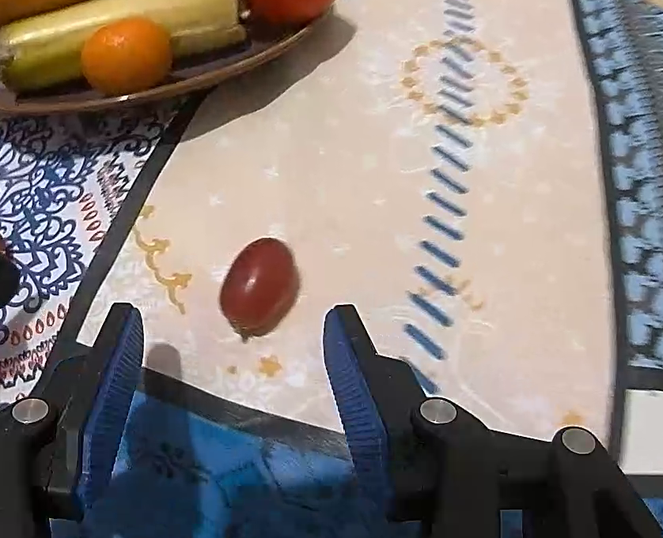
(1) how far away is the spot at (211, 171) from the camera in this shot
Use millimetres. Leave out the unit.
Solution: 166
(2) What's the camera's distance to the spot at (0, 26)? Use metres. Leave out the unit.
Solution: 0.152
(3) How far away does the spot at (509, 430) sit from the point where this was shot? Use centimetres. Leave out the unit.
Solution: 12.8
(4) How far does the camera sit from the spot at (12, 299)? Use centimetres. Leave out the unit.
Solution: 14.2
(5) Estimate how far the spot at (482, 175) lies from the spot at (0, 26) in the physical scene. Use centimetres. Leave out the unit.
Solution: 20.4
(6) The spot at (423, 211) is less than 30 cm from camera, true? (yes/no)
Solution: yes
